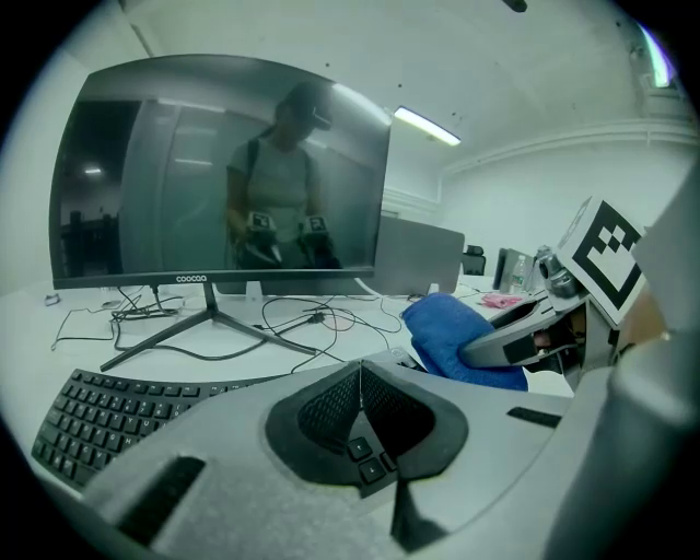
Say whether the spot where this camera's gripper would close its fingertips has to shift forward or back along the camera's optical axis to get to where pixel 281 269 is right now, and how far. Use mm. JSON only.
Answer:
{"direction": "forward", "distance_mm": 128}

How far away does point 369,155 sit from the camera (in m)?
0.261

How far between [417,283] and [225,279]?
51.4 cm

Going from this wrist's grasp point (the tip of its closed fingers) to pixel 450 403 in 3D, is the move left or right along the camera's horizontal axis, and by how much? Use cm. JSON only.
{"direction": "right", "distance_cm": 2.9}

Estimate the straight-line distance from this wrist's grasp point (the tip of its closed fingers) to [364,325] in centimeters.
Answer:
22.7

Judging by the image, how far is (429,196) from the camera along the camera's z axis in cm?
326.9

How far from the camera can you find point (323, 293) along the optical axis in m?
0.461

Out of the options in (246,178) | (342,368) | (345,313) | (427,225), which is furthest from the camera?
(427,225)

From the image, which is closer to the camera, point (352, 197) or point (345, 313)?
point (352, 197)

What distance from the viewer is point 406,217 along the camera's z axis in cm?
350.7

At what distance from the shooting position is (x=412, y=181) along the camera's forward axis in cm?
310.4

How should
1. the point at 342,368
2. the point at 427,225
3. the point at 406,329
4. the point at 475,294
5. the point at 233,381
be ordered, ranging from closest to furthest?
the point at 342,368
the point at 233,381
the point at 406,329
the point at 427,225
the point at 475,294

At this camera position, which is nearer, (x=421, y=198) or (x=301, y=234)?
(x=301, y=234)

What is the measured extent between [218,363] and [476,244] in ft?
11.725

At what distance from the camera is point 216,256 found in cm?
18.3

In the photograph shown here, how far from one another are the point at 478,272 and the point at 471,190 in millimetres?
1652

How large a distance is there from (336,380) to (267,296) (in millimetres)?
403

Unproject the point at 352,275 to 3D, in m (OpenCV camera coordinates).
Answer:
(-0.006, -0.009, 0.311)

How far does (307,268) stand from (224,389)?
7.72 inches

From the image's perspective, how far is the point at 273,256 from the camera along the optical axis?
228 millimetres

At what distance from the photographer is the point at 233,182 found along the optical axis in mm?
170

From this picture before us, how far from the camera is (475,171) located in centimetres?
247.0

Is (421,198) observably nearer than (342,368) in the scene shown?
No

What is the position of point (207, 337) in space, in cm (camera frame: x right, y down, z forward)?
(-24.0, 9.4, 20.7)

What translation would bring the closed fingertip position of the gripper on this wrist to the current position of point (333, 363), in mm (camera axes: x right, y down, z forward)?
(-40, 63, 105)

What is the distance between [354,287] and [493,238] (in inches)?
123.39

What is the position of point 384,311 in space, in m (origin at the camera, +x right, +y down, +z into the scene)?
(0.073, 0.080, 0.414)
